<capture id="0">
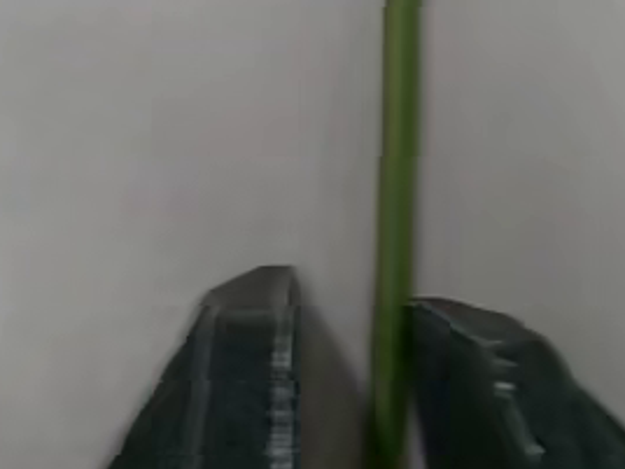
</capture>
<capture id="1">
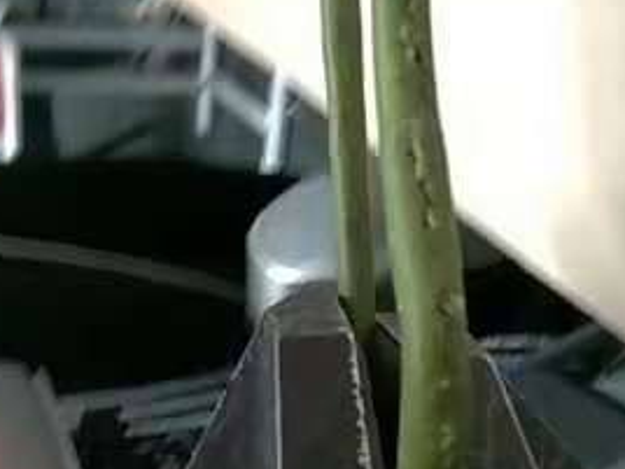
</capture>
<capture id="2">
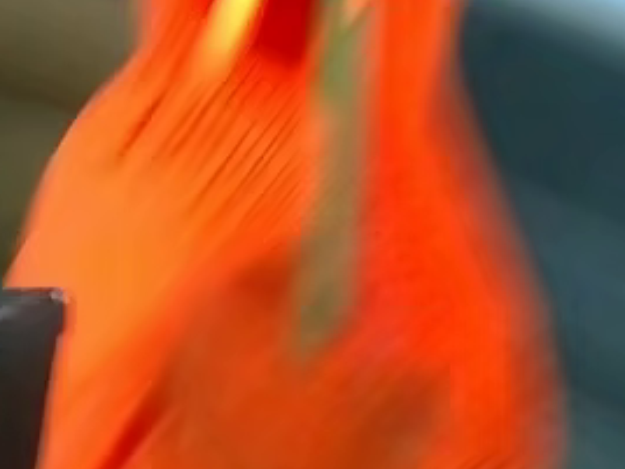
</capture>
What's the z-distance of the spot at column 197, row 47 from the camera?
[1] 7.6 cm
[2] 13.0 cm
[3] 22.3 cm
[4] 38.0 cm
[2]

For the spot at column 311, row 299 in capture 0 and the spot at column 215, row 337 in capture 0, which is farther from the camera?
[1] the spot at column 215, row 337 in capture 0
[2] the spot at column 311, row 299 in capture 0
[2]

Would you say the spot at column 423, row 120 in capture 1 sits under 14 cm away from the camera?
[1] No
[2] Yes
[2]

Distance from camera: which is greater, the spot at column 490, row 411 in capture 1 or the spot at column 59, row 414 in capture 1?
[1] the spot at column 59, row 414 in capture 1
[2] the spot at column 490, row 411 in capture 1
[1]

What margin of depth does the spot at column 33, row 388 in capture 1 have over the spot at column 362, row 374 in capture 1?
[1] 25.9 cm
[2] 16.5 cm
[1]

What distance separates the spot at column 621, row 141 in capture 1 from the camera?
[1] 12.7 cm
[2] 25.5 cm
[1]

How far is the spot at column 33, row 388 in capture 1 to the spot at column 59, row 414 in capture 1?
1.6 cm.

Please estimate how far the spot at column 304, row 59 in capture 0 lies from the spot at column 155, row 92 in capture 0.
1.8 cm.

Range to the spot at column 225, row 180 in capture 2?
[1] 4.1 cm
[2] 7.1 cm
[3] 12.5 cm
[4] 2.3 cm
[3]

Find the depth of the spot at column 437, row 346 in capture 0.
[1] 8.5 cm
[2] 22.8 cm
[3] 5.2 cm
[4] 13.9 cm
[1]

